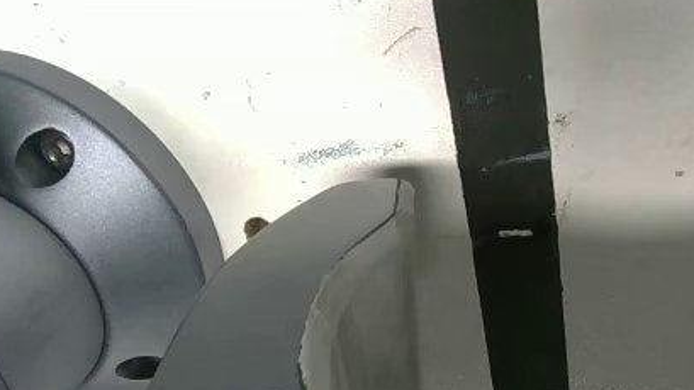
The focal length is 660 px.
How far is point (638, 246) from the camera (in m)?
0.149
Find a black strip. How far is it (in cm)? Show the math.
Position in the image: (499, 146)
Edge pixels: (456, 146), (547, 135)
Size in the image = sqrt((547 - 456)**2 + (146 - 135)**2) = 92 px
Actual size ~ 1.9 cm
Depth = focal length * actual size / size in the image = 660 * 1.9 / 92 = 13.6 cm
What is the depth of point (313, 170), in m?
0.154
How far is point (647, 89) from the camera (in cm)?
13.1
